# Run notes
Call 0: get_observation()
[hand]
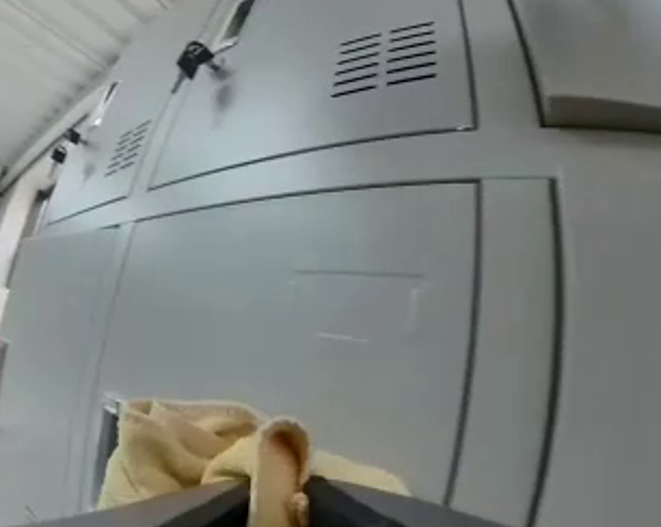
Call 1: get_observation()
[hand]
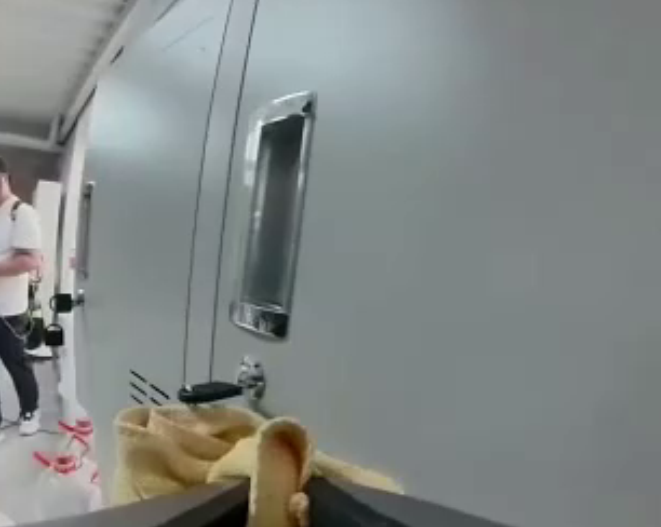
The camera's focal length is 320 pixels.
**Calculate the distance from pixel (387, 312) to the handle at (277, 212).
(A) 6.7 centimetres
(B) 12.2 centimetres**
A

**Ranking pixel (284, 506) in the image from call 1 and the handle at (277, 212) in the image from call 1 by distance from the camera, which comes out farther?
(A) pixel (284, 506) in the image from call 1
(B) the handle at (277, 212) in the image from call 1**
B

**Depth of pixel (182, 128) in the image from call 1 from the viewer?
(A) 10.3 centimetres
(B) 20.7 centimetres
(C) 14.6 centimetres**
B

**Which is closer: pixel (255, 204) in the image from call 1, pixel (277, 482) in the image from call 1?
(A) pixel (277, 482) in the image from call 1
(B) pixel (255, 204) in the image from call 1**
A

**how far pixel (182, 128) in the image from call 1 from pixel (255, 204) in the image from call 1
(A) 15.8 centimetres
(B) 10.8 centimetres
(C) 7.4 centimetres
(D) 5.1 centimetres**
B

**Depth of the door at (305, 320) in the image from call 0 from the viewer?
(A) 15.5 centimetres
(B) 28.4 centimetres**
A

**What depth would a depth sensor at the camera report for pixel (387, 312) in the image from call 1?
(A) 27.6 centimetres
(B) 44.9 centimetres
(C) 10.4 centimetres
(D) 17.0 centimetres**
C

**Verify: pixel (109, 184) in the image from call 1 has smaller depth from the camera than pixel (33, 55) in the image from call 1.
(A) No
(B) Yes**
B

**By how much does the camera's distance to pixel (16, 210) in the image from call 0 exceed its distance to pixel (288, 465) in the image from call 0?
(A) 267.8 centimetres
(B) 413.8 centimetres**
A

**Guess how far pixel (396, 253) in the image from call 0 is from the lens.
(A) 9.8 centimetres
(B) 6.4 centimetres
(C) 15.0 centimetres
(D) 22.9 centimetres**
C

